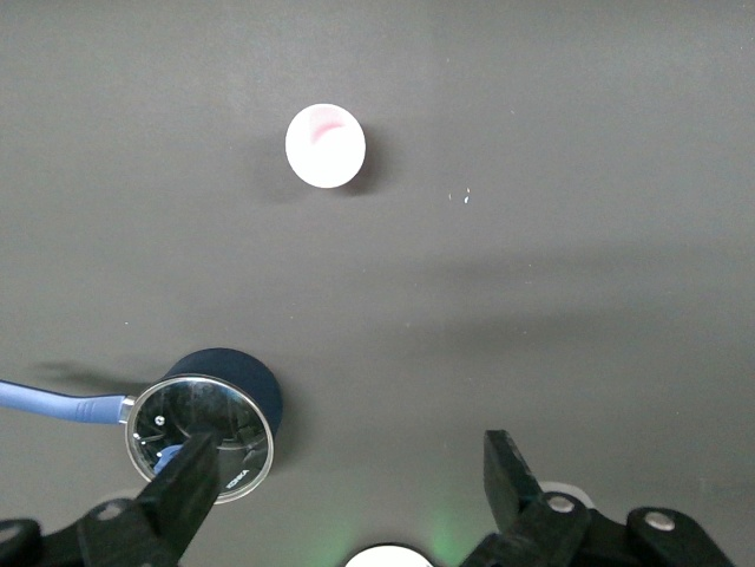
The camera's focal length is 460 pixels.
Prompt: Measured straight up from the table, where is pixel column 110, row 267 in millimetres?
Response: 0 mm

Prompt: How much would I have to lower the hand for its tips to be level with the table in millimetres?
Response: 394 mm

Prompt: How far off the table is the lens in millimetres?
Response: 532 mm

